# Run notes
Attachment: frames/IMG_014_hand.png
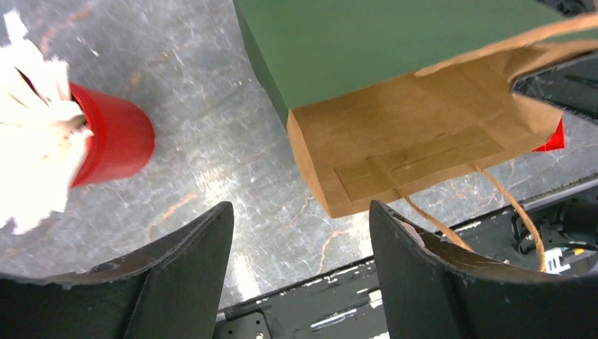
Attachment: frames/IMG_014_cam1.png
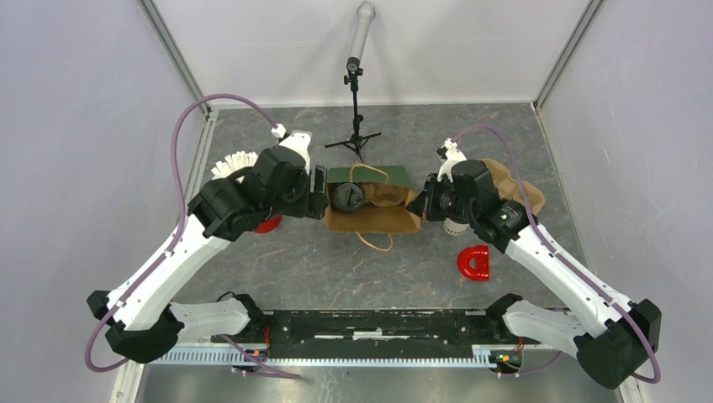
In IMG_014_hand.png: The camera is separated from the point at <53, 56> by 15 inches.
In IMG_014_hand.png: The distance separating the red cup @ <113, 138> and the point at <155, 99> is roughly 5 inches.
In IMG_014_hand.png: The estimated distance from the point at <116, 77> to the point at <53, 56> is 3 inches.
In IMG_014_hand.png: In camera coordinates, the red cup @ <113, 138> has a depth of 11 inches.
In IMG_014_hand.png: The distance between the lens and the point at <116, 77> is 15 inches.
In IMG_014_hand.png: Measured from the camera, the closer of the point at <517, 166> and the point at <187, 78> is the point at <187, 78>.
